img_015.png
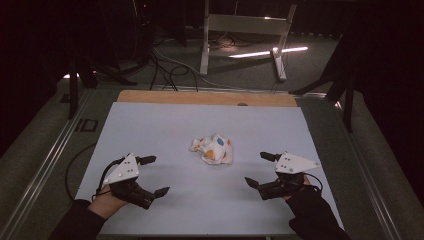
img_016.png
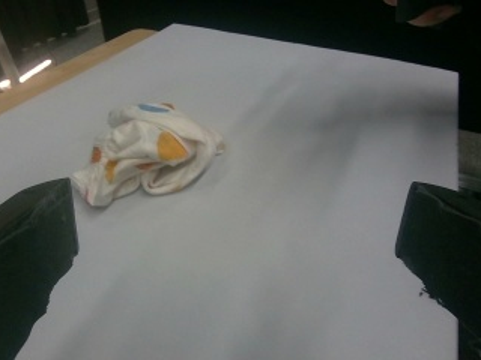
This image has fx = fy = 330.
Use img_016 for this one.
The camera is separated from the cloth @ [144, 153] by 276 mm.
